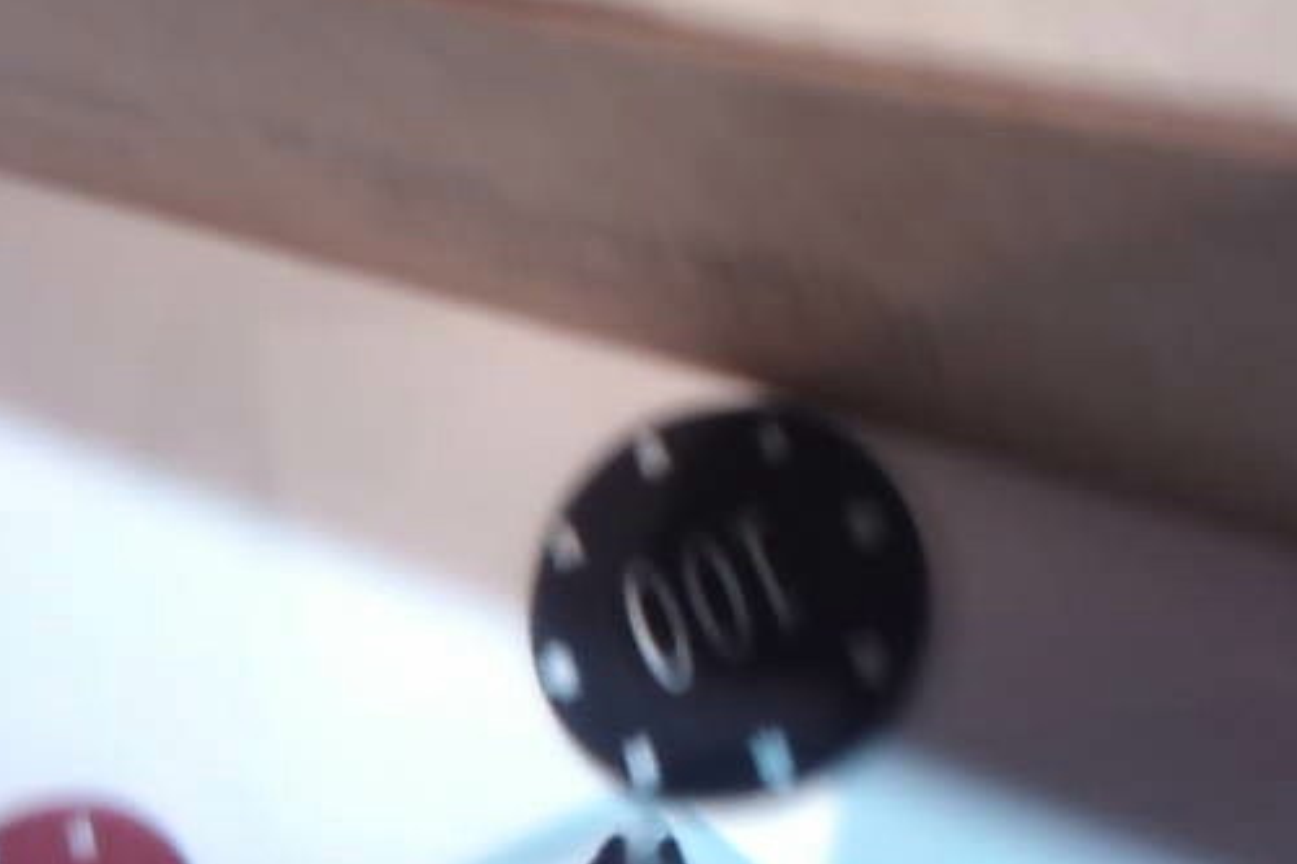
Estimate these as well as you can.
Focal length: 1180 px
Would the chip go between two walls 8.4 cm apart? Return a boolean. Answer: true
i need the depth for the chip
[cm] No need to be exact. Tell me briefly. Answer: Its depth is about 11 cm.
